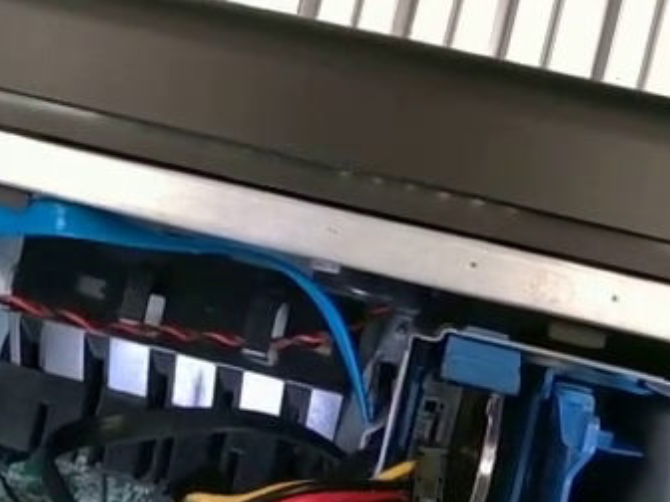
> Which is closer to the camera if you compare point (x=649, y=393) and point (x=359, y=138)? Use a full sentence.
Comparing how far point (x=649, y=393) and point (x=359, y=138) are from the camera, the nearer is point (x=359, y=138).
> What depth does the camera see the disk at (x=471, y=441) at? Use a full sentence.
In this image, the depth of the disk at (x=471, y=441) is roughly 17.0cm.
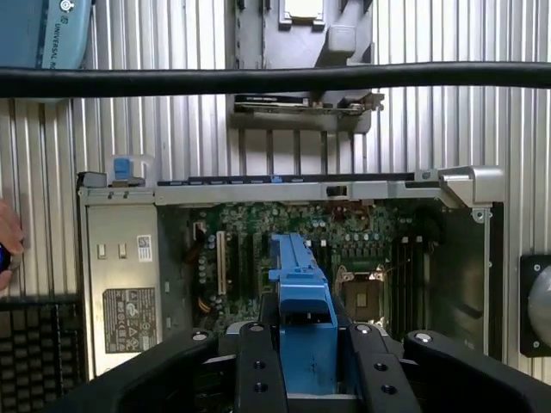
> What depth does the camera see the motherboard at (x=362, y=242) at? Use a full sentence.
In this image, the depth of the motherboard at (x=362, y=242) is roughly 48.5cm.
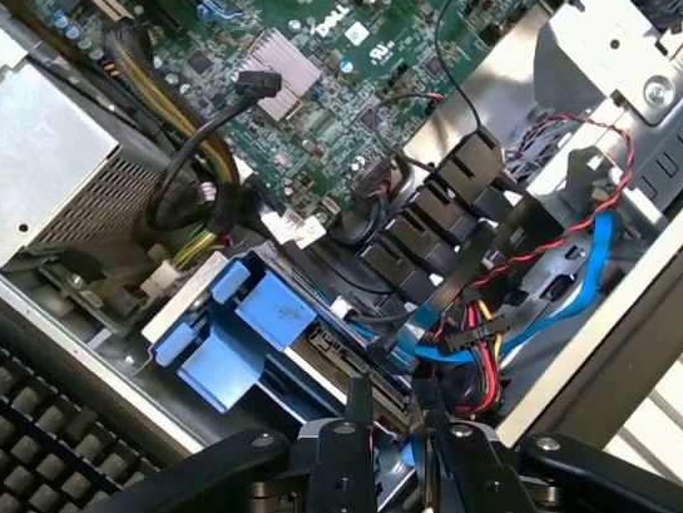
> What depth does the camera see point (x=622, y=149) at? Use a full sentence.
In this image, the depth of point (x=622, y=149) is roughly 26.9cm.
